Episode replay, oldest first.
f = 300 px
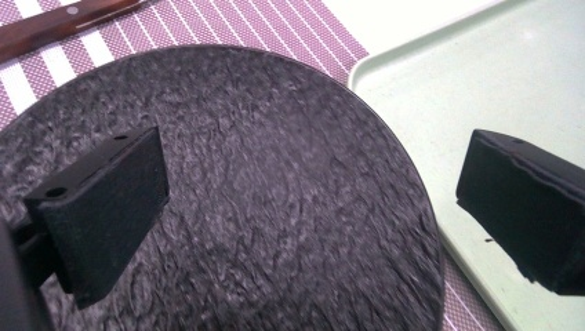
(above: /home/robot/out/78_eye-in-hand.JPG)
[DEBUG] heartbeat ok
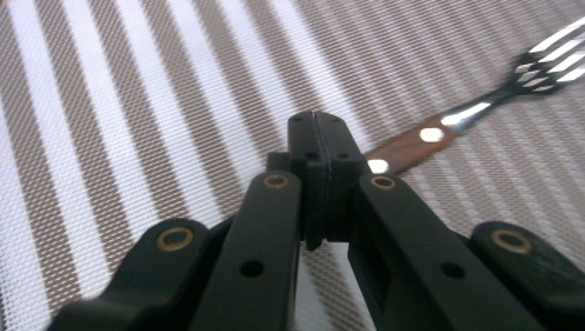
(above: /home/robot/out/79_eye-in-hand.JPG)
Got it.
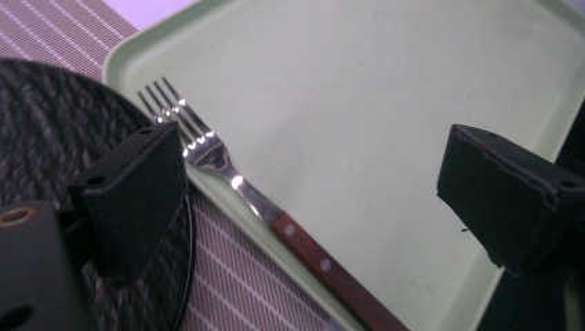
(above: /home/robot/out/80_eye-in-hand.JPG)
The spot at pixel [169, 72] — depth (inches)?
The depth is 7.8 in.

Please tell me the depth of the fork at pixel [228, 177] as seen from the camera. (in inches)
The depth is 7.0 in.

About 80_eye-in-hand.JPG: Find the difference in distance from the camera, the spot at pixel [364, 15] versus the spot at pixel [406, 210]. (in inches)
The gap is 2.3 in.

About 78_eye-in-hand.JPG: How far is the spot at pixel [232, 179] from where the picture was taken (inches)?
Looks like 6.0 in.

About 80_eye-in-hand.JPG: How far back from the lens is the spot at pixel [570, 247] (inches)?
It's 2.5 in away.

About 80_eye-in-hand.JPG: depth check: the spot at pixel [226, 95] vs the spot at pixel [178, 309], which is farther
Farther: the spot at pixel [226, 95]

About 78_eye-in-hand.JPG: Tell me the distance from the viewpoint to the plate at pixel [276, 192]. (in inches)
6.0 in or so.

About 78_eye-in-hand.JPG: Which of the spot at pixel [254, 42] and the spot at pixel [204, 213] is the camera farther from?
Farther: the spot at pixel [254, 42]

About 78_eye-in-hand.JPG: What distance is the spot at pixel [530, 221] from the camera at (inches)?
I'd estimate 2.6 in.

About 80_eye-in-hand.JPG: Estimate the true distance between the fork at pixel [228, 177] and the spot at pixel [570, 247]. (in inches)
The distance is about 5.9 in.

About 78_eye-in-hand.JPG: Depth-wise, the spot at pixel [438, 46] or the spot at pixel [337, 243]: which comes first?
That's the spot at pixel [337, 243].

